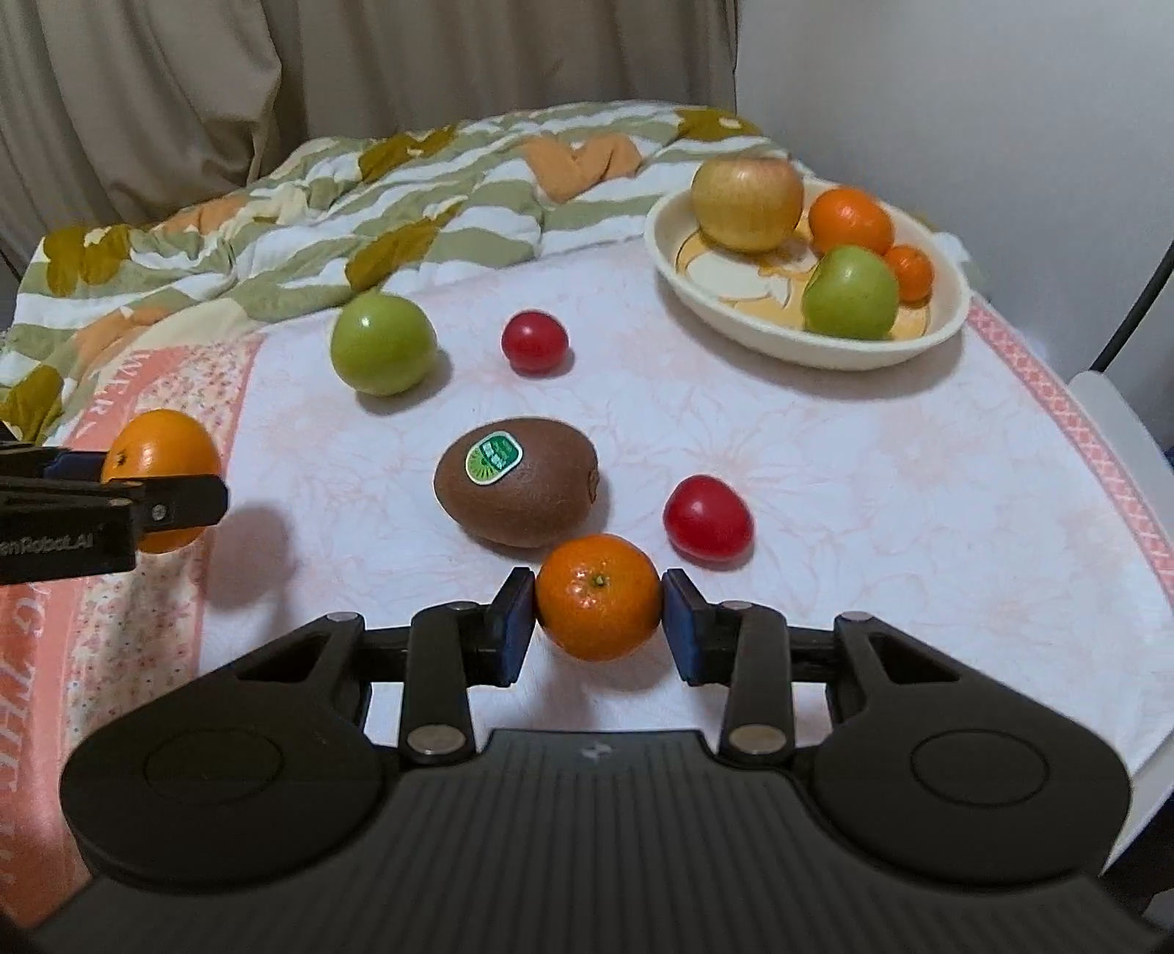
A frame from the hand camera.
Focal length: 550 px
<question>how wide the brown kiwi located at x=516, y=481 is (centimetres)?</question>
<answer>about 6.3 cm</answer>
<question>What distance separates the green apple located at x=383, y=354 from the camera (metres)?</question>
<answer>about 0.246 m</answer>
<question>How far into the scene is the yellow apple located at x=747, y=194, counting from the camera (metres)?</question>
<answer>about 0.288 m</answer>
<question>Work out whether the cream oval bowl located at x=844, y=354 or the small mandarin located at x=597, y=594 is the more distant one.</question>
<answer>the cream oval bowl</answer>
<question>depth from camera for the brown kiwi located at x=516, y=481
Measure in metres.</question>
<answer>about 0.189 m</answer>
